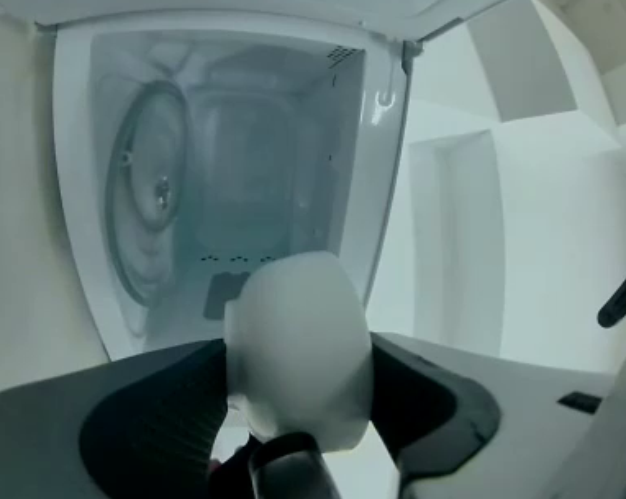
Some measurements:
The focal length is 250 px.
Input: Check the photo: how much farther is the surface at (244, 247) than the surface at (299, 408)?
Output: about 33.8 centimetres
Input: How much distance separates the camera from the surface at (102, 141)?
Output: about 12.1 centimetres
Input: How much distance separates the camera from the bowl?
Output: about 9.4 centimetres
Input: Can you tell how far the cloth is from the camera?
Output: I can't find the cloth in this picture.
